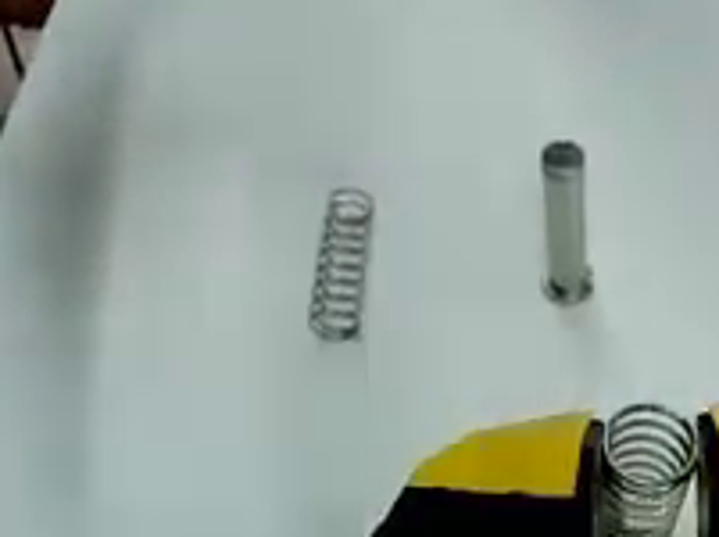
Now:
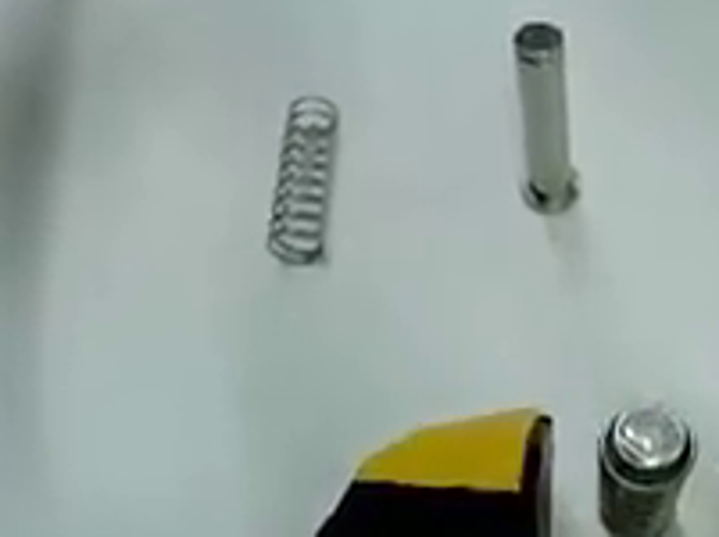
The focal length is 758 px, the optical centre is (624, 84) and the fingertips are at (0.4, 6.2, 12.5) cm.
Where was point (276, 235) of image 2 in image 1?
[316, 314]
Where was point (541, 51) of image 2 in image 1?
[565, 168]
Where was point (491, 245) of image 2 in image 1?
[512, 331]
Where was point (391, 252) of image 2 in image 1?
[420, 333]
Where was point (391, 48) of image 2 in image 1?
[424, 145]
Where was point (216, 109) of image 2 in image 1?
[260, 191]
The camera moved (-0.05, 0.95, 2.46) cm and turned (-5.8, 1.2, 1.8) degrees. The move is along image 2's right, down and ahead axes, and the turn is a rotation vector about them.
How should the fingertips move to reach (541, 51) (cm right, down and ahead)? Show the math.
Same point in image 1: (565, 168)
Lens distortion: small
Without the rotation = (565, 168) rotated by (5.8, -1.2, -1.8) degrees = (551, 93)
Shift in y = 93 - 51 = 42 px
Pixels from centre = 93 - 84 = 9 px
Depth = (focal length * move down - pixels from centre * move ahead) / shift = (758 * 0.95 - 9 * 2.46) / 42 = (720.1 - 22.14) / 42 = 697.96 / 42 = 16.6 cm
Right of the camera = (x - centre x) * depth / focal length = (541 - 624) * 16.6 / 758 = -1.8 cm
Down from the camera = (y - centre y) * depth / focal length = (51 - 84) * 16.6 / 758 = -0.7 cm
From the fingertips = (right, down, depth) - fingertips = (-1.8, -0.7, 16.6) - (0.4, 6.2, 12.5) = (-2.2, -6.9, 4.1) cm
If I closed now, would that point be between the fingertips? no
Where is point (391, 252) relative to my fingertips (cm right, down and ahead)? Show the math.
Same point in image 1: (420, 333)
Lens distortion: large, but it mostly cancels out here
Without the rotation = (420, 333) rotated by (5.8, -1.2, -1.8) degrees = (415, 258)
Shift in x = 415 - 391 = 24 px
Pixels from centre = 415 - 624 = -209 px
Depth = (focal length * move right - pixels from centre * move ahead) / shift = (758 * (-0.05) - (-209) * 2.46) / 24 = (-37.9 - (-514.14)) / 24 = 476.24 / 24 = 19.8 cm
Right of the camera ~ -6.4 cm
Down from the camera ~ 4.6 cm
From the fingertips = (right, down, depth) - fingertips = (-6.4, 4.6, 19.8) - (0.4, 6.2, 12.5) = (-6.8, -1.6, 7.3) cm
If I closed now, would that point be between the fingertips? no
